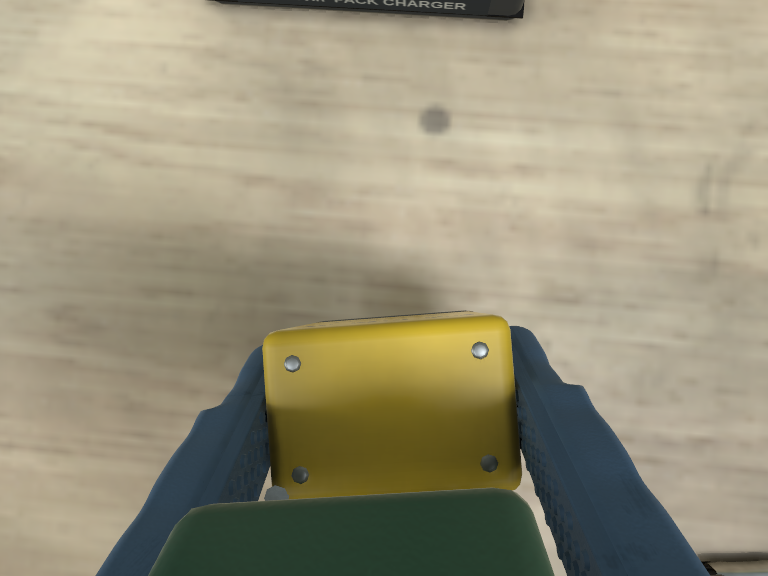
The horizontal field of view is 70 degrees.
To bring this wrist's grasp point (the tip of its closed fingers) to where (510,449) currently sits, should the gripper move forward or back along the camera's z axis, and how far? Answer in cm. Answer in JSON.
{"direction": "back", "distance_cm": 4.0}

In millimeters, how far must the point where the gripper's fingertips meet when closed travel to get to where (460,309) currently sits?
84

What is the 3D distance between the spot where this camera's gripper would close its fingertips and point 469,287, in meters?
0.088

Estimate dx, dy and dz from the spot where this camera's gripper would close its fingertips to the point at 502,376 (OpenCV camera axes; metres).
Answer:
(0.025, -0.001, -0.040)

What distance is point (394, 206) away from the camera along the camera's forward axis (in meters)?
0.247

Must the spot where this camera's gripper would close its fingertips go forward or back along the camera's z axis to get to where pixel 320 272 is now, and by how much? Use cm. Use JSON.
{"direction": "forward", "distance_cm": 8.1}

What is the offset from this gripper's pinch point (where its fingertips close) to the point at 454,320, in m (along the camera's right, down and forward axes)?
(0.014, -0.014, -0.037)

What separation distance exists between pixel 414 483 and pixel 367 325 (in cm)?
3.8

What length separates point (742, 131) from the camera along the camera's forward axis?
240mm

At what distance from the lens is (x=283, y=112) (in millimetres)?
251

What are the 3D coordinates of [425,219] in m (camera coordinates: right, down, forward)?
(0.019, -0.031, 0.246)

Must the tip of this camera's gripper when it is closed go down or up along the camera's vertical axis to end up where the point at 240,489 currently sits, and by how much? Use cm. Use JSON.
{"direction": "down", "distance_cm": 1.9}

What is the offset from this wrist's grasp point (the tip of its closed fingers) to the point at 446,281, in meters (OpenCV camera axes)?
(0.025, -0.025, 0.078)

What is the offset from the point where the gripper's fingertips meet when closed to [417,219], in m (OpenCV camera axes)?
(0.012, -0.053, 0.079)

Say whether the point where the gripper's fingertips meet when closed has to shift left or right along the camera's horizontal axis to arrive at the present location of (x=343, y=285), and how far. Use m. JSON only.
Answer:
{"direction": "left", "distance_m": 0.021}

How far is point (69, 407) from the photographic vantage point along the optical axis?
252mm

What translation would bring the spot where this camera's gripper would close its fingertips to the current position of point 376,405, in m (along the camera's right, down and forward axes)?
(-0.004, 0.006, -0.039)

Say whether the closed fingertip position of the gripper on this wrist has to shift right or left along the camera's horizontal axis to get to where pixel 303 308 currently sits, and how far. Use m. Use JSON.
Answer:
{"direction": "left", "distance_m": 0.039}

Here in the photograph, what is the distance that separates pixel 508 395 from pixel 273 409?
55mm

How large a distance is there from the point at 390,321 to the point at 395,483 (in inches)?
1.49
